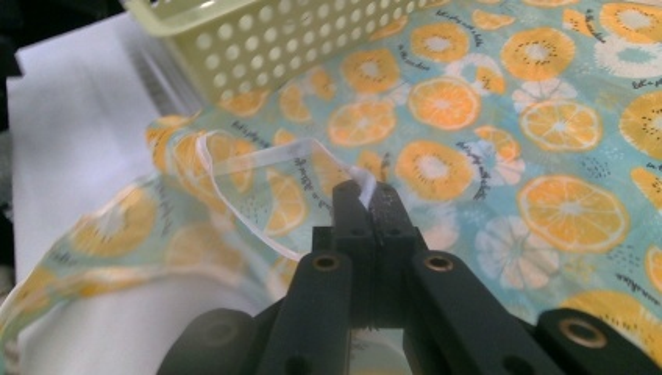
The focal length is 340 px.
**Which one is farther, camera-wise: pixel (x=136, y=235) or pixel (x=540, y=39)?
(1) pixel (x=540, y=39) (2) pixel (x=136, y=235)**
(1) pixel (x=540, y=39)

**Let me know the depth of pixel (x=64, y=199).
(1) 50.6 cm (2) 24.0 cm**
(2) 24.0 cm

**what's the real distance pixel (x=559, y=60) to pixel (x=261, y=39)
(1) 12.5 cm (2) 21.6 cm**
(2) 21.6 cm

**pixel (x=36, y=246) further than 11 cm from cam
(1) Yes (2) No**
(1) Yes

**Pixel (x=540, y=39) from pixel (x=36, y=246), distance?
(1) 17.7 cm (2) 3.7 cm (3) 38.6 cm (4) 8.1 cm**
(3) 38.6 cm

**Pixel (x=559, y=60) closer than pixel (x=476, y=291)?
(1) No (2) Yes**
(1) No

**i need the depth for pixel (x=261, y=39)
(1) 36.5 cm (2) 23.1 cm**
(2) 23.1 cm

